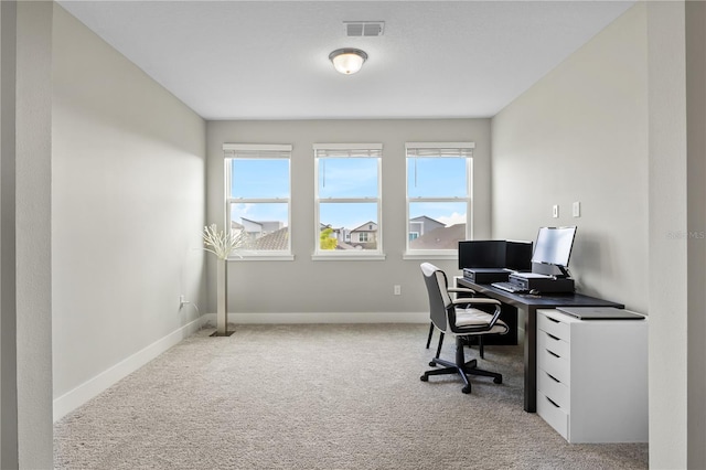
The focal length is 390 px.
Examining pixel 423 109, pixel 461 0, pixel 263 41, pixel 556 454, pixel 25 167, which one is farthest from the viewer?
pixel 423 109

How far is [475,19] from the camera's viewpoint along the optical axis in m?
2.68

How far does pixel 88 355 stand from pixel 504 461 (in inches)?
109

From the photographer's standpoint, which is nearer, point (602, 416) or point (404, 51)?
point (602, 416)

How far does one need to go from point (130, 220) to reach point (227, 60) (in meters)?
1.57

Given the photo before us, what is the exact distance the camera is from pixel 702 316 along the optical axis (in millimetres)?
1039

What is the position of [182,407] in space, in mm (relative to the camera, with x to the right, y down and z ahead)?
(-1139, 1154, 2635)

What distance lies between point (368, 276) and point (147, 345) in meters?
2.61

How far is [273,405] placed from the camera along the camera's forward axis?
2.67 metres

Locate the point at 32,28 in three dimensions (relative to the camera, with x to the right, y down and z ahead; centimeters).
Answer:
(-86, -55, 106)

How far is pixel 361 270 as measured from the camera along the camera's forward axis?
16.7 ft

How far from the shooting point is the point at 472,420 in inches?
96.3

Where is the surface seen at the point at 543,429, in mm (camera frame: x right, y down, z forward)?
(1130, 1156, 2342)

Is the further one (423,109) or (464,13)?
(423,109)

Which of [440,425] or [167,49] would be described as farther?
[167,49]

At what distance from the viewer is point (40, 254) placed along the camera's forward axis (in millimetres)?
1098

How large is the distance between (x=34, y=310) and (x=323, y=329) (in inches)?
151

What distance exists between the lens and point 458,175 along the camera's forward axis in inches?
203

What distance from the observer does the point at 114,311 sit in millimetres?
3094

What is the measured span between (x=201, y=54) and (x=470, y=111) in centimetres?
308

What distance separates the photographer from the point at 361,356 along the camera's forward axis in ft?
12.1

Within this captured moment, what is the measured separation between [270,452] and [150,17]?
111 inches

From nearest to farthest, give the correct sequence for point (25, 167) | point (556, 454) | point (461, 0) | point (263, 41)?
point (25, 167) → point (556, 454) → point (461, 0) → point (263, 41)
